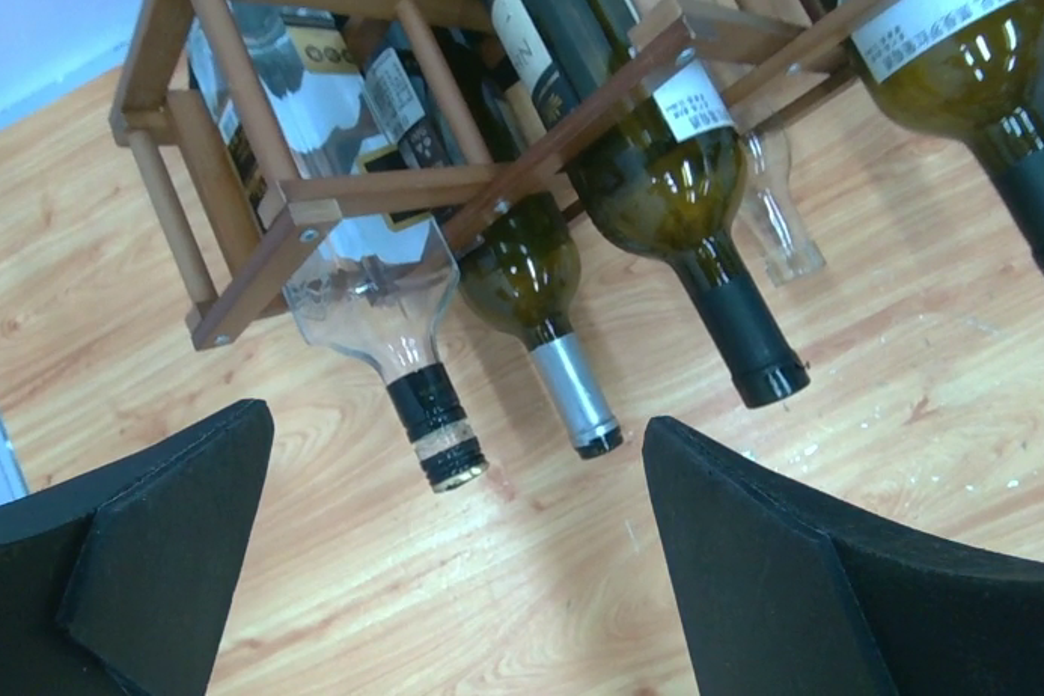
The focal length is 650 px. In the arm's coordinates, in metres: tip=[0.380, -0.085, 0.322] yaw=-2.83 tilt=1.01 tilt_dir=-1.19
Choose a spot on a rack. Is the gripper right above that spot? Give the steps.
Rack: pixel (259, 259)
Spot straight below the gripper: (510, 429)
Gap right in the image ≈ -0.088 m
Gap up in the image ≈ 0.061 m
Image right, in the arm's axes = (cos(yaw), sin(yaw)) = (cos(-2.83), sin(-2.83)) = (-0.952, -0.307)
Image up, in the arm's axes = (-sin(yaw), cos(yaw)) = (0.307, -0.952)
Move = gap right · image right + gap up · image up = -0.088 · (-0.952, -0.307) + 0.061 · (0.307, -0.952) = (0.103, -0.031) m
Target = tip + move = (0.380, -0.085) + (0.103, -0.031) = (0.483, -0.116) m
Length of the move = √(0.103² + (-0.031)²) = 0.108 m
Lined up (within 0.02 m)? 0.108 ≥ 0.02, so no
